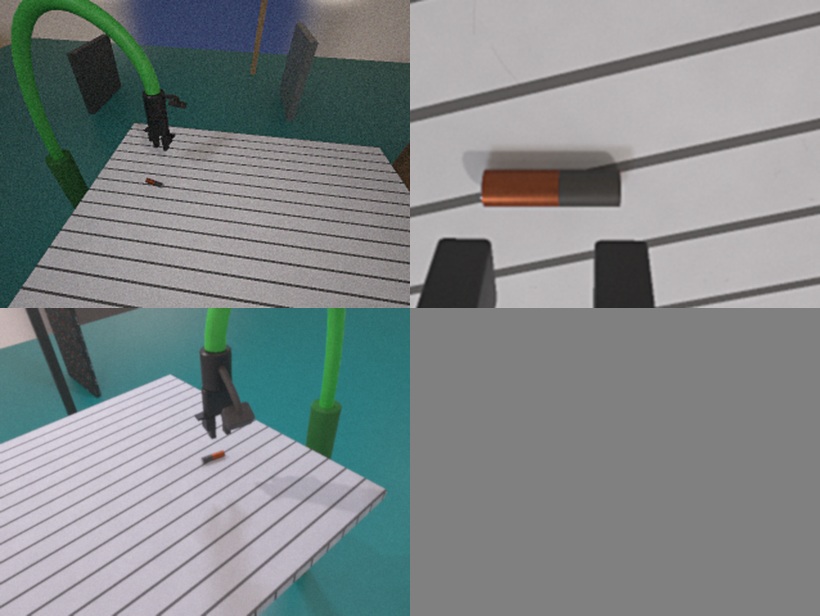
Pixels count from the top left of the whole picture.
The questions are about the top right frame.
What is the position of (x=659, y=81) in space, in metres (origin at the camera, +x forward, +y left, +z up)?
(0.252, -0.020, 0.032)

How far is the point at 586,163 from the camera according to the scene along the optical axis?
27.5 cm

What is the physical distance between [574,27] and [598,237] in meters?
0.118

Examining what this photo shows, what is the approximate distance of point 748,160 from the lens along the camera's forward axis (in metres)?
0.279

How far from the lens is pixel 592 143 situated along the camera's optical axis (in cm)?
26.9

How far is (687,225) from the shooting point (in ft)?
0.984

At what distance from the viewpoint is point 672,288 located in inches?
12.84

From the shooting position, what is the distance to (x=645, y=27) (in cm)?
23.8

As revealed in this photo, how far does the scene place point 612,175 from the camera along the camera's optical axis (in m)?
0.266

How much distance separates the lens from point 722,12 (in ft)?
0.773

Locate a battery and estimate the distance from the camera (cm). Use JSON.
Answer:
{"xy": [551, 187], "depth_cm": 26.2}

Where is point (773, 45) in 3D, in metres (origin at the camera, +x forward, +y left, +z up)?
(0.245, -0.068, 0.047)

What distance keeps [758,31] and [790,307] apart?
17.6 centimetres
